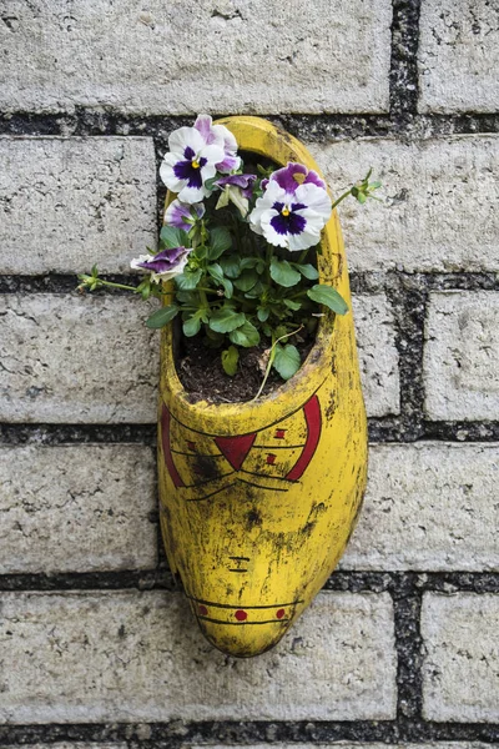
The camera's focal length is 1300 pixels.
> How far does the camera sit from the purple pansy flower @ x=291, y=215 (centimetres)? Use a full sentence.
The depth at the purple pansy flower @ x=291, y=215 is 60 centimeters.
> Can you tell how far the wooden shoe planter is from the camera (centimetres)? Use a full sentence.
The depth at the wooden shoe planter is 61 centimeters.
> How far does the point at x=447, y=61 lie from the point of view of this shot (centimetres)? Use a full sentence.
The z-distance from the camera to the point at x=447, y=61 is 69 centimeters.
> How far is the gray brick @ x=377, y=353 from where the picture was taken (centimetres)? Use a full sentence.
The range from the camera to the gray brick @ x=377, y=353 is 70 centimeters.
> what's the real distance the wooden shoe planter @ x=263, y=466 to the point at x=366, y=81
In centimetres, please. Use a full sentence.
The direct distance between the wooden shoe planter @ x=263, y=466 and the point at x=366, y=81 works out to 22 centimeters.
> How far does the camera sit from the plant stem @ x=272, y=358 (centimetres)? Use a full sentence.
The plant stem @ x=272, y=358 lies at roughly 61 centimeters from the camera.
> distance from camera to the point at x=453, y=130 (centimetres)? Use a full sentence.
In this image, the depth of the point at x=453, y=130 is roughly 70 centimeters.
